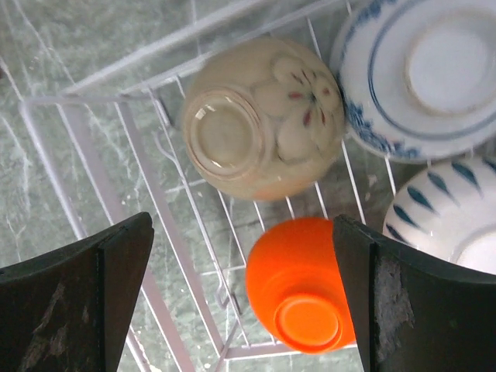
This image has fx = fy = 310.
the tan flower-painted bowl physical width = 9.7 cm
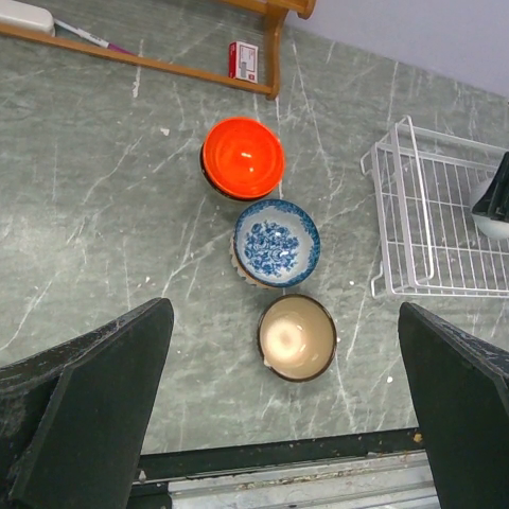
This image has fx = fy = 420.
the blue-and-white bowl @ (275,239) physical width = 11.8 cm
